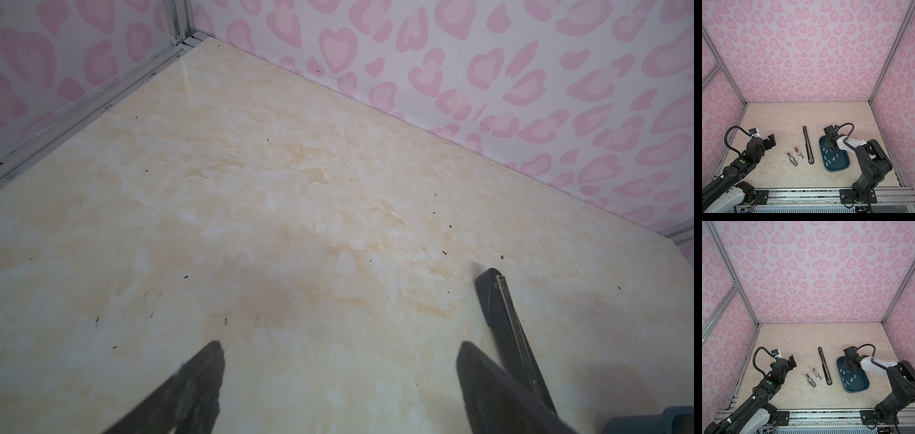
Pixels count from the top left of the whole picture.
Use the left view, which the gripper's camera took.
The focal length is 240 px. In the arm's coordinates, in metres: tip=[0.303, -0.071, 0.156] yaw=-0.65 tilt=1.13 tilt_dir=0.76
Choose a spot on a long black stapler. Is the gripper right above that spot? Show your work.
Long black stapler: pixel (499, 308)
Spot straight below the gripper: (281, 386)
Gap right in the image: about 0.245 m
Gap up in the image: about 0.073 m
Image right, in the arm's axes = (cos(yaw), sin(yaw)) = (cos(-0.65), sin(-0.65)) = (0.796, -0.605)
Image up, in the arm's axes = (-sin(yaw), cos(yaw)) = (0.605, 0.796)
Move = gap right * image right + gap up * image up = 0.245 * (0.796, -0.605) + 0.073 * (0.605, 0.796) = (0.239, -0.090) m
New position = tip + move = (0.303, -0.071) + (0.239, -0.090) = (0.542, -0.161) m
Distance to move = sqrt(0.239^2 + (-0.090)^2) = 0.255 m
Lined up (within 0.02 m)? 0.255 >= 0.02, so no
